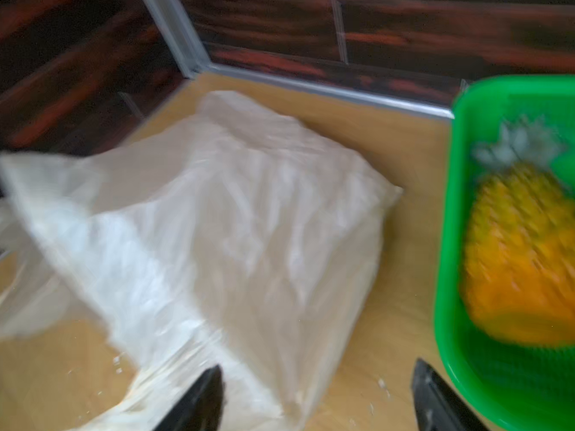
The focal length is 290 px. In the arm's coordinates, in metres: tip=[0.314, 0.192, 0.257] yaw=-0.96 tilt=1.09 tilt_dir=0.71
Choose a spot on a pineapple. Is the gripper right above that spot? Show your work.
Pineapple: pixel (534, 299)
Where the gripper would land: (355, 419)
Error right in the picture ≈ 0.151 m
Error up in the picture ≈ 0.070 m
Picture right, in the arm's axes = (cos(yaw), sin(yaw)) = (cos(-0.96), sin(-0.96)) = (0.574, -0.819)
Picture up, in the arm's axes = (-sin(yaw), cos(yaw)) = (0.819, 0.574)
Move = error right * picture right + error up * picture up = 0.151 * (0.574, -0.819) + 0.070 * (0.819, 0.574) = (0.144, -0.083) m
Target = tip + move = (0.314, 0.192) + (0.144, -0.083) = (0.458, 0.109) m
Distance to move = sqrt(0.144^2 + (-0.083)^2) = 0.166 m
Lined up (within 0.02 m)? 0.166 >= 0.02, so no
